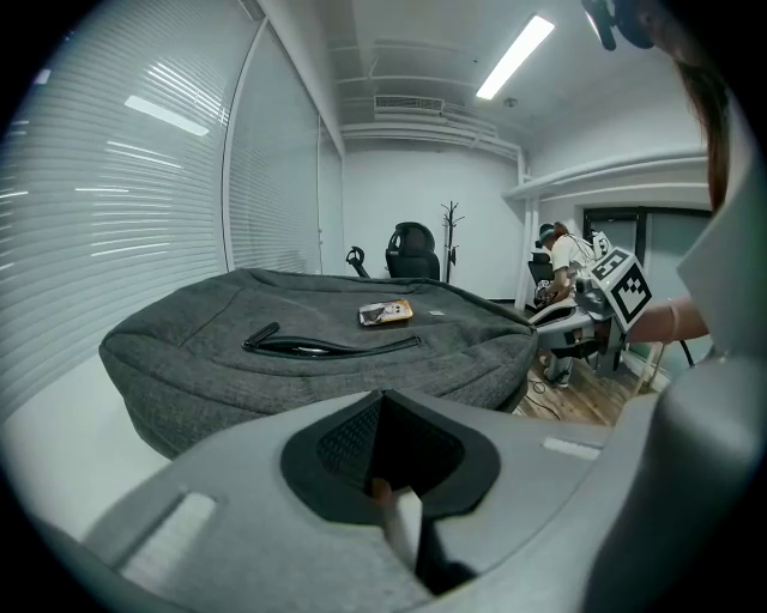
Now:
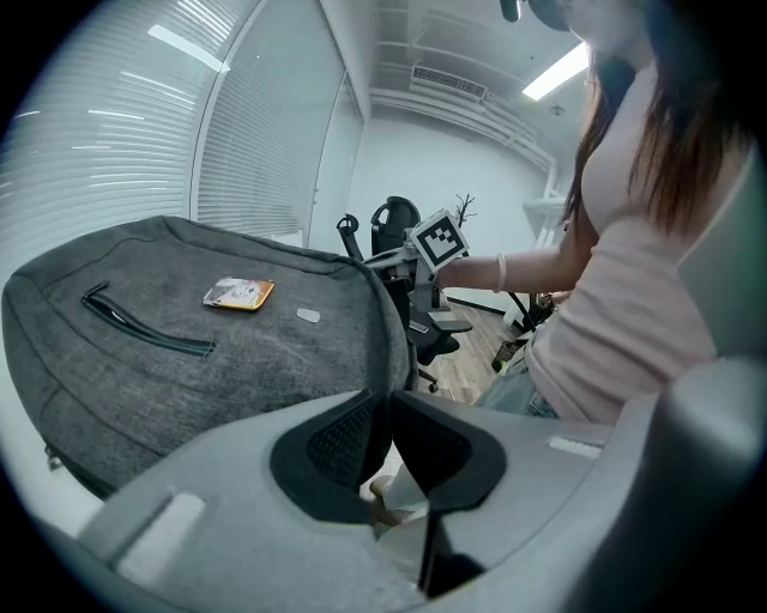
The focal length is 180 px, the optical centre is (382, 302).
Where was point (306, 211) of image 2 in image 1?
[314, 252]
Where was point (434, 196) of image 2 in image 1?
[425, 212]
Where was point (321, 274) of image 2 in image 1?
[408, 293]
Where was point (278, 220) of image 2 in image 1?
[290, 266]
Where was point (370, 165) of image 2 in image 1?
[356, 197]
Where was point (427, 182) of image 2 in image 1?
[411, 200]
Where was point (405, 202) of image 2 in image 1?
[415, 225]
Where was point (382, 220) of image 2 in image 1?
[398, 245]
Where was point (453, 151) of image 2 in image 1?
[427, 165]
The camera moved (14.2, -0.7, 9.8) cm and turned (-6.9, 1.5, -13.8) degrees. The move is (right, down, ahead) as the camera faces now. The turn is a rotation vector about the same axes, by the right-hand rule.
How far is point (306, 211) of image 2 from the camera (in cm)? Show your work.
Match in image 1: (314, 252)
Lens distortion: too large to triangulate
Estimated depth ≈ 134.4 cm
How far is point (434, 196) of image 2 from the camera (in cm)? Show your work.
Match in image 1: (425, 212)
Lens distortion: too large to triangulate
Estimated depth ≈ 238.9 cm
